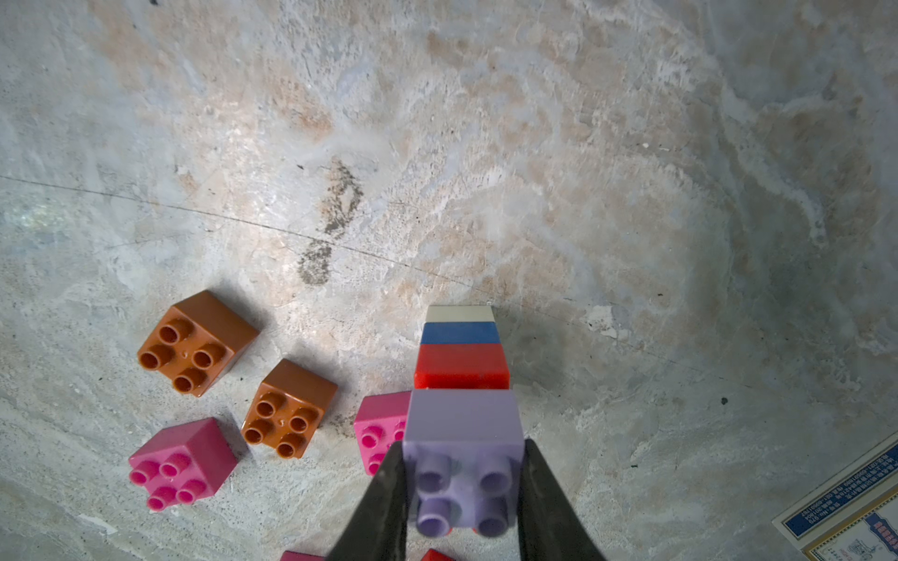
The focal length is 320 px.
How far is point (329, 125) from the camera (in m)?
0.13
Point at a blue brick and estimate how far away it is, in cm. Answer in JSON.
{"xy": [453, 332], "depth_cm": 13.2}
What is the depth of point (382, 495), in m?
0.07
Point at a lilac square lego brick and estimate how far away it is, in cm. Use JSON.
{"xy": [463, 445], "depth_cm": 8.1}
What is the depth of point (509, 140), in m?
0.14
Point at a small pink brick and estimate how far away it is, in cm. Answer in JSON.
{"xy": [185, 460], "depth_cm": 15.6}
